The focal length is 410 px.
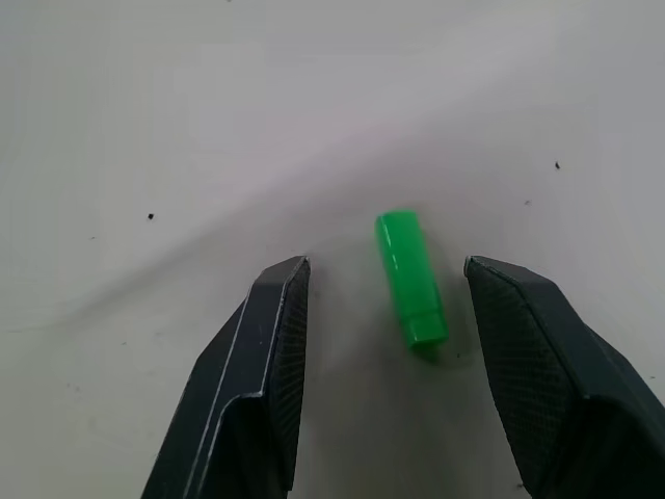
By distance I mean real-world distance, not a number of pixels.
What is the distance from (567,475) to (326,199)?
8.0 cm

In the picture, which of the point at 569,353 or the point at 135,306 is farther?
the point at 135,306

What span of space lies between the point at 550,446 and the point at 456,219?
0.203 ft

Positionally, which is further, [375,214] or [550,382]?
[375,214]

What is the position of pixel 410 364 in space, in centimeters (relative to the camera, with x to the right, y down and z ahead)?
(2.0, 2.7, 9.6)

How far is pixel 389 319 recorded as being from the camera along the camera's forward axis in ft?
0.33

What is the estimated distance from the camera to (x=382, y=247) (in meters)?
0.10

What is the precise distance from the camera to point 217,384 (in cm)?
6.1

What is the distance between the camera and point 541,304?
0.230ft

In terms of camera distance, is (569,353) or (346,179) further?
(346,179)

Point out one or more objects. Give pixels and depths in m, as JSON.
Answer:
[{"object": "small green cap", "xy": [410, 274], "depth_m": 0.097}]

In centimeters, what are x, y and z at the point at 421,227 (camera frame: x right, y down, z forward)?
(2.5, -0.6, 11.1)

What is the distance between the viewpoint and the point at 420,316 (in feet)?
0.31

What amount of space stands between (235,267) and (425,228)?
5.2 centimetres

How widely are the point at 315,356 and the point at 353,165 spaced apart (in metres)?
0.05

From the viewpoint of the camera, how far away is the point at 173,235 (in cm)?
11.1

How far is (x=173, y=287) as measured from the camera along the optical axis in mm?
106

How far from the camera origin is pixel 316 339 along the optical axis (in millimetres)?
99
